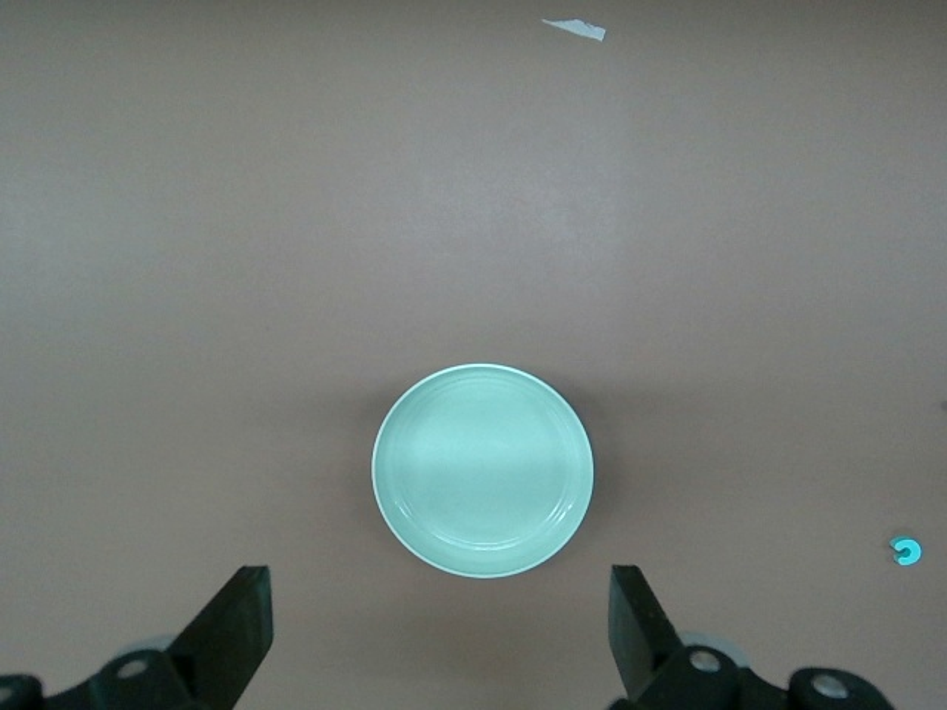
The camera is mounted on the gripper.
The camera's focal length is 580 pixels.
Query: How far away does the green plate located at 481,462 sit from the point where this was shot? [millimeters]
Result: about 526 mm
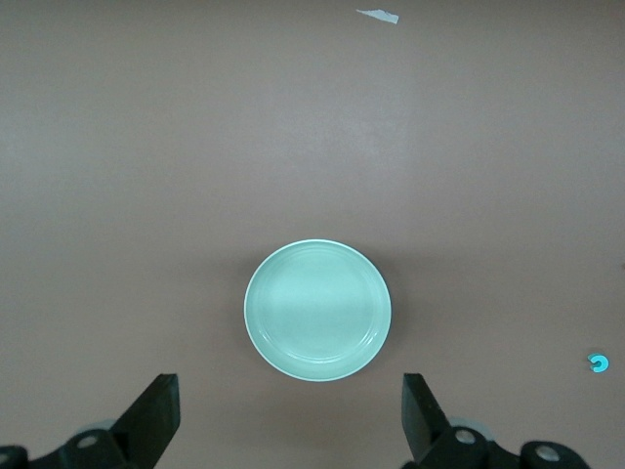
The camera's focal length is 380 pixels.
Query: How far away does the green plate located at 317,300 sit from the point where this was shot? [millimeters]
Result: about 523 mm
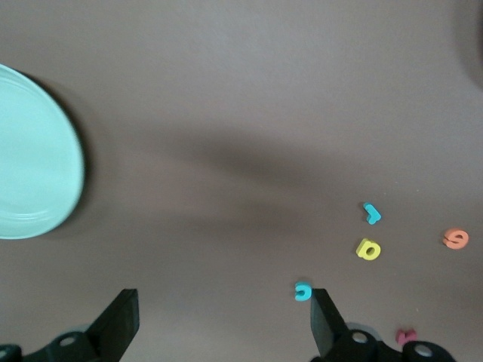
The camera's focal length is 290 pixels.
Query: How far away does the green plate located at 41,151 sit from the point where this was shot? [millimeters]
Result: about 328 mm
